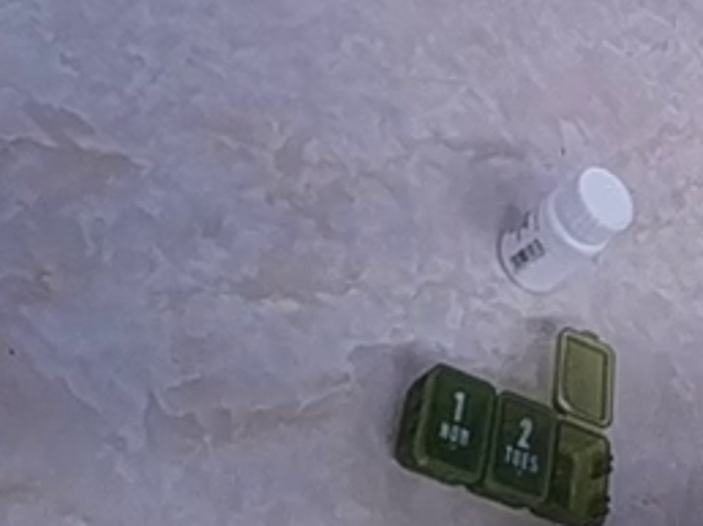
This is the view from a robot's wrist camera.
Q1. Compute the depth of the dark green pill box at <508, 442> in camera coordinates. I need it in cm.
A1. 35.1 cm.

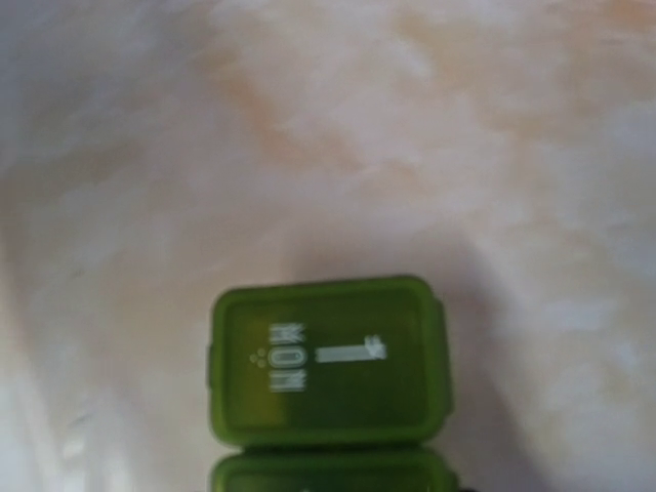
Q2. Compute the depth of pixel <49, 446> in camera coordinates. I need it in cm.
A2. 11.3 cm.

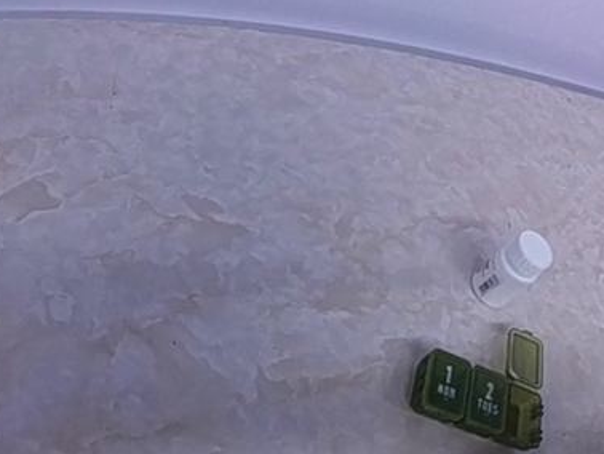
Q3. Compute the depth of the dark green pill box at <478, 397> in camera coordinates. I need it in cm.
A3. 31.2 cm.

